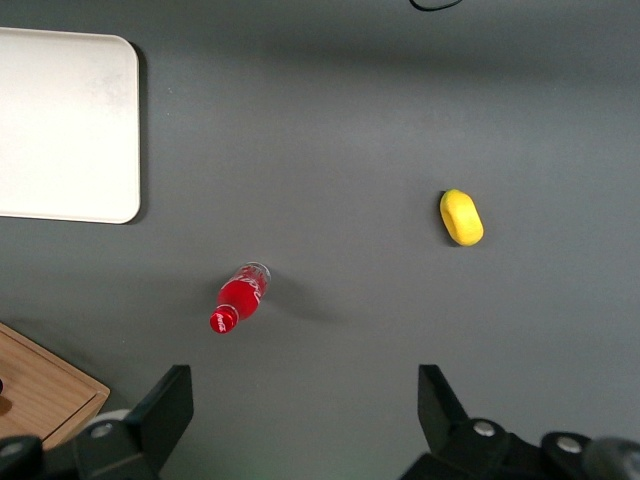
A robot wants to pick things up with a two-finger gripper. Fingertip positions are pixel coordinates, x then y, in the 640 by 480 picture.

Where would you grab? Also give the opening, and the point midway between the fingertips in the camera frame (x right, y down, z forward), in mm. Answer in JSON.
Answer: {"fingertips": [[210, 300], [246, 324]], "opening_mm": 50, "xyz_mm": [-112, 84, 449]}

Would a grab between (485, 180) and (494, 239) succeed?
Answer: No

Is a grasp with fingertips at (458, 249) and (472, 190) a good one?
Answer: Yes

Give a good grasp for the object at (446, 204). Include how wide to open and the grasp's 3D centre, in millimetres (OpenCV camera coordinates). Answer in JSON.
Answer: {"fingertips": [[454, 187], [463, 246]], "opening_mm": 90, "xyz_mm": [198, -34, 569]}

